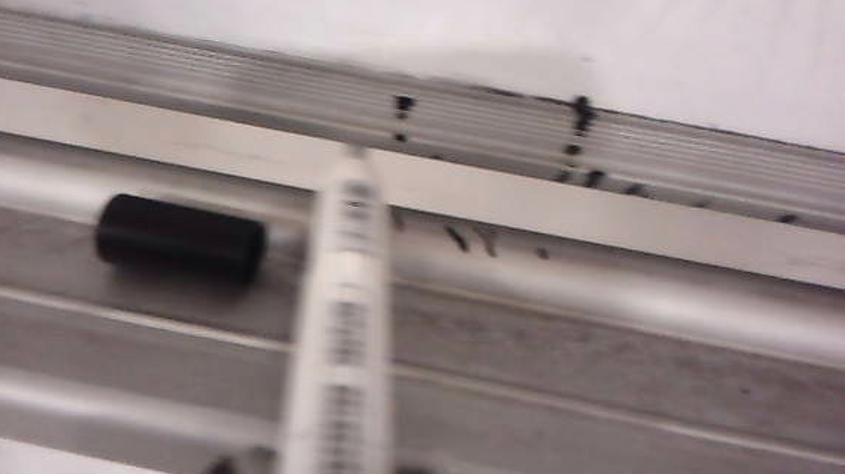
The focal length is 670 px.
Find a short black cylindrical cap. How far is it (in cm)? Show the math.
Location: (141, 231)
Endpoints: (97, 224), (261, 256)
Apparent span = √((261 - 97)² + (256 - 224)²) = 167 px
Real span ≈ 3.3 cm
Depth = focal length × real span / apparent span = 670 × 3.3 / 167 = 13.2 cm
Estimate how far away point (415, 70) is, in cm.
14.3
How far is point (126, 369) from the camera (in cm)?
12.1
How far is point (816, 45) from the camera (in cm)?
12.7
